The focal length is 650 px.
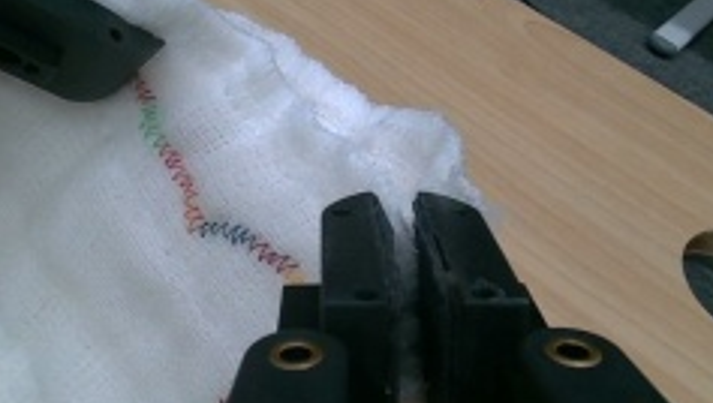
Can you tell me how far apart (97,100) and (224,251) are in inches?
1.83

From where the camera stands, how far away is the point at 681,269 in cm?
24.5

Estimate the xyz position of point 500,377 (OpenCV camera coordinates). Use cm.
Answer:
(1.7, 2.1, 7.7)

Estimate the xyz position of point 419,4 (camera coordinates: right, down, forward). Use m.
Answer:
(0.031, -0.097, 0.321)

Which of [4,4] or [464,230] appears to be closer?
[464,230]

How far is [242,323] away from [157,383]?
27 millimetres

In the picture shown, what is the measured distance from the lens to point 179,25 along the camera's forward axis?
128 millimetres

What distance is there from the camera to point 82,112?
0.137m

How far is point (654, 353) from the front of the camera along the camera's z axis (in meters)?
0.221

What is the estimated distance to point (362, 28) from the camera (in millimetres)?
303

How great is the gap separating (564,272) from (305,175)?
0.502 ft

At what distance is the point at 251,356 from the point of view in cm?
6.9

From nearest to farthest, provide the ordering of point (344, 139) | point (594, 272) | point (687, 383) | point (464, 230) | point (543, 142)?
1. point (464, 230)
2. point (344, 139)
3. point (687, 383)
4. point (594, 272)
5. point (543, 142)

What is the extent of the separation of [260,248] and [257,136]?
21 millimetres

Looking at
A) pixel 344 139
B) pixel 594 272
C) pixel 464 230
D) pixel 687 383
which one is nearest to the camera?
pixel 464 230

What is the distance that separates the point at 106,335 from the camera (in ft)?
0.428

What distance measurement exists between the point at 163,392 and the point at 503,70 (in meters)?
0.229

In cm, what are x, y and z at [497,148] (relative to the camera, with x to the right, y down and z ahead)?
(5.8, -2.1, 26.8)

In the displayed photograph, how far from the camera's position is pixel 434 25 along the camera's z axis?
31.3 cm

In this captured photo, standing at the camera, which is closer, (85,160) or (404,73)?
(85,160)

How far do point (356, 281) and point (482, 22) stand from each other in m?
0.267

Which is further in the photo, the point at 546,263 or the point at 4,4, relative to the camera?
the point at 546,263

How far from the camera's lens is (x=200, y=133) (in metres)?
0.120
